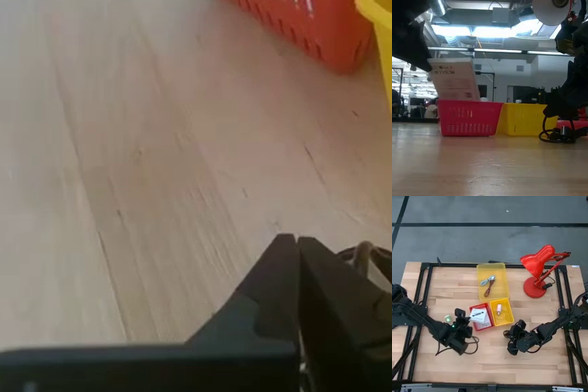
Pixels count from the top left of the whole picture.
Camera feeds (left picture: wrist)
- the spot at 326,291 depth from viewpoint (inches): 2.9
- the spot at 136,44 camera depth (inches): 8.9
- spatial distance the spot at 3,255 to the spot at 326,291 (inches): 5.6
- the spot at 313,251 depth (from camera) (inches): 3.7
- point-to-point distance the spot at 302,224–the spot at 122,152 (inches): 3.3
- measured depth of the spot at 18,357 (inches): 1.5
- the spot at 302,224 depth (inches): 6.1
